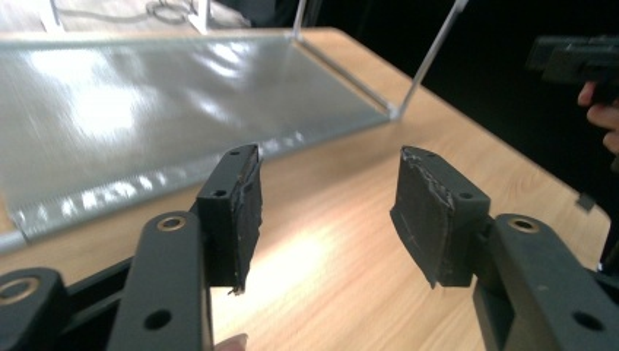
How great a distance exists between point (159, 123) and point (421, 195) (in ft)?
0.990

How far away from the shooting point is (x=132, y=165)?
0.275m

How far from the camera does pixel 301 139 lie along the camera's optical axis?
1.217ft

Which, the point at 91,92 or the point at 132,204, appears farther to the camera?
the point at 91,92

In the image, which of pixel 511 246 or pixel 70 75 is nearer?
pixel 511 246

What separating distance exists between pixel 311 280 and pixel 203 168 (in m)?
0.142

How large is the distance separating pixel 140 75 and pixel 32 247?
233 mm

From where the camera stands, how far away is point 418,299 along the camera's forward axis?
26.7cm

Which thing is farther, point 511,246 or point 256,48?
point 256,48

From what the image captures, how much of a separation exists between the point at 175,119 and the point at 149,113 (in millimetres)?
27

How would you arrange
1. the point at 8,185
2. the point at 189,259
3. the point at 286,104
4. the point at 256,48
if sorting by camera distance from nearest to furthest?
the point at 189,259 < the point at 8,185 < the point at 286,104 < the point at 256,48

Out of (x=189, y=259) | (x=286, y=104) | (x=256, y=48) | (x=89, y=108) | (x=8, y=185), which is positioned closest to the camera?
(x=189, y=259)

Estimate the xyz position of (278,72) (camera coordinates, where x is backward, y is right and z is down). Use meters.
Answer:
(-0.472, -0.047, -0.154)

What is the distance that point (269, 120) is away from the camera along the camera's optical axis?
0.381 metres

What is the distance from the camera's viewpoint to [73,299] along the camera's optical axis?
0.204 ft

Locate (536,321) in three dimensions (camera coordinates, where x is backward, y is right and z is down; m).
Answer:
(-0.051, 0.036, 0.023)

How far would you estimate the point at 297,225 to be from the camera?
0.931 feet

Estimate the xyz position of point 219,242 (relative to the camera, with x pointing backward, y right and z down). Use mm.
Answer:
(-78, -22, 16)

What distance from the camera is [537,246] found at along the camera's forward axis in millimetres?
64

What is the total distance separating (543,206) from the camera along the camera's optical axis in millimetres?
431

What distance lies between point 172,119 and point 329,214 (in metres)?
0.192

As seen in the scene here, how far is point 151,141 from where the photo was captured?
302 mm

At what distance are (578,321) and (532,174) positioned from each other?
0.532 meters
